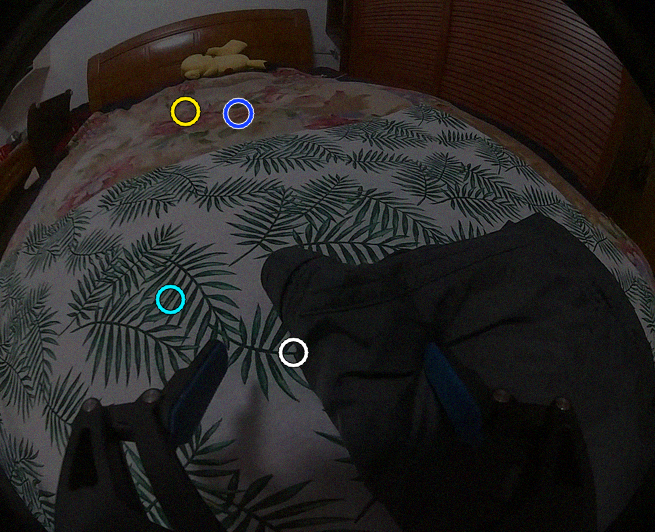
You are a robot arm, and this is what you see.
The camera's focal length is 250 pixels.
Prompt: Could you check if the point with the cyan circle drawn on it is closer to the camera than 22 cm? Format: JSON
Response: {"value": true}

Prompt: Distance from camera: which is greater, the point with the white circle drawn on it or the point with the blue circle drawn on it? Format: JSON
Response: {"value": "point with the blue circle drawn on it"}

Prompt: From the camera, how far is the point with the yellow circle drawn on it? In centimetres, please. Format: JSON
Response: {"value_cm": 66.1}

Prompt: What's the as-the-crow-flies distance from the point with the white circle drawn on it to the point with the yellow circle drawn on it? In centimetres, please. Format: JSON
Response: {"value_cm": 94.1}

